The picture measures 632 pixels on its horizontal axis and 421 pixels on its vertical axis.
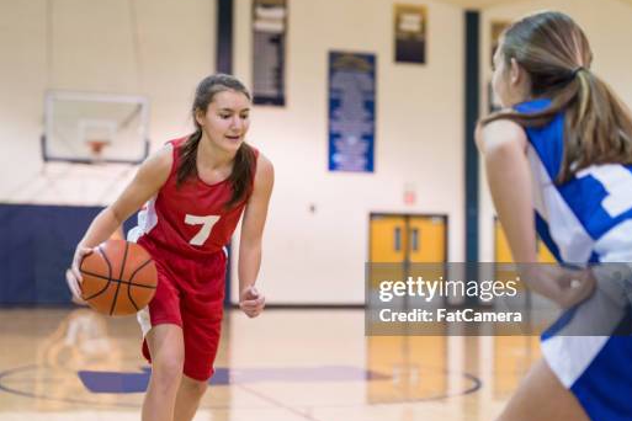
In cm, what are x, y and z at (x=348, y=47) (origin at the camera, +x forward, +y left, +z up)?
(1650, -60, 307)

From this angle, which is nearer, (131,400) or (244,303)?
(244,303)

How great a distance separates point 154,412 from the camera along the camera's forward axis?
3222 millimetres

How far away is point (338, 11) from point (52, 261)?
22.8ft

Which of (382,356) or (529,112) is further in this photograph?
(382,356)

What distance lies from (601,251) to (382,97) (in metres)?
15.1

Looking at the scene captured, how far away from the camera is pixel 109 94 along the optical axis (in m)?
15.2

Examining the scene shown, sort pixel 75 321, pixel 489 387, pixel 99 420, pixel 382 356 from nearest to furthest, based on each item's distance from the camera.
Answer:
1. pixel 99 420
2. pixel 489 387
3. pixel 382 356
4. pixel 75 321

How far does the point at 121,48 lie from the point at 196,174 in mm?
12570

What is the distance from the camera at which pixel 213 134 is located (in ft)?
11.1

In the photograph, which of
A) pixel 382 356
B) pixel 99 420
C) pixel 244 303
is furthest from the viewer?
pixel 382 356

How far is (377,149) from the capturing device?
16677 mm

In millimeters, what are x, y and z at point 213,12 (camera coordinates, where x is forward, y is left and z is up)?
(15890, 1858, 3591)

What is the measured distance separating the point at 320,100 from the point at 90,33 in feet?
14.2

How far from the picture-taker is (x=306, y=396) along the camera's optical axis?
6.16 m

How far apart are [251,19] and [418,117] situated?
3681 mm

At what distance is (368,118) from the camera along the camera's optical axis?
655 inches

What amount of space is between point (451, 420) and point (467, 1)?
508 inches

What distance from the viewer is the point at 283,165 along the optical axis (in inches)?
633

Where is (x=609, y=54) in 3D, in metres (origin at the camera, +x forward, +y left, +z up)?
(17.19, -5.71, 3.03)

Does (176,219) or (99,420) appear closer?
(176,219)

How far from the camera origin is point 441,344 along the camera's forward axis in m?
10.4

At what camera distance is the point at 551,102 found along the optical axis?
1.93m
